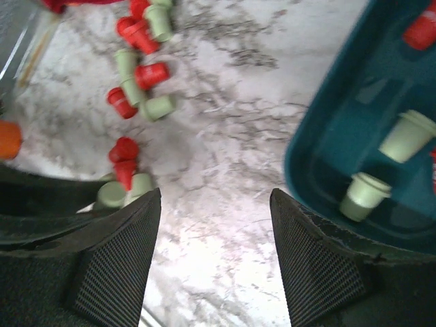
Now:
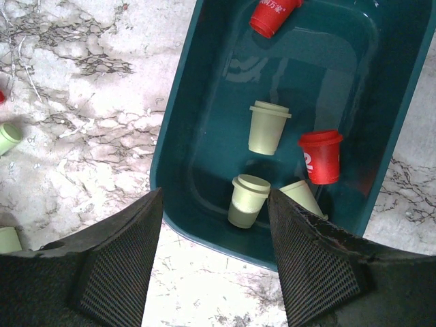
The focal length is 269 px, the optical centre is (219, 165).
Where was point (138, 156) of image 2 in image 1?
[266, 138]
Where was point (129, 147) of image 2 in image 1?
[259, 130]
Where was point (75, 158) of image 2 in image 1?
[212, 131]
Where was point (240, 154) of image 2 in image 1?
[364, 155]
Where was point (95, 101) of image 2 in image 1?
[240, 87]
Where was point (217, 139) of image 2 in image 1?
[343, 137]
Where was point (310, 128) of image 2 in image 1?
out of view
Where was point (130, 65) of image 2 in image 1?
[276, 61]
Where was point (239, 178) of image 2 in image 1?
[361, 175]
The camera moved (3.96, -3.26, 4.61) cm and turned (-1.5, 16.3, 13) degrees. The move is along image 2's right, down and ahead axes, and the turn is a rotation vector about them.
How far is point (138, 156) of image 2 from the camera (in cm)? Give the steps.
Match in image 1: (266, 138)
Lens distortion: small
Corrected for the turn = (266, 138) rotated by (1.5, -16.3, -13) degrees = (181, 130)
Parallax in x = 181 - 138 = 43 px
Pixels from centre = 181 - 219 = -38 px
Depth = (focal length × move right - pixels from centre × move ahead) / parallax = (269 × 3.96 - (-38) × 4.61) / 43 = (1065.24 - (-175.18)) / 43 = 1240.42 / 43 = 28.8 cm
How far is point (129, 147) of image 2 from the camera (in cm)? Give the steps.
Match in image 1: (259, 130)
Lens distortion: small
Corrected for the turn = (259, 130) rotated by (1.5, -16.3, -13) degrees = (173, 123)
Parallax in x = 173 - 129 = 44 px
Pixels from centre = 173 - 219 = -46 px
Depth = (focal length × move right - pixels from centre × move ahead) / parallax = (269 × 3.96 - (-46) × 4.61) / 44 = (1065.24 - (-212.06)) / 44 = 1277.3 / 44 = 29.0 cm
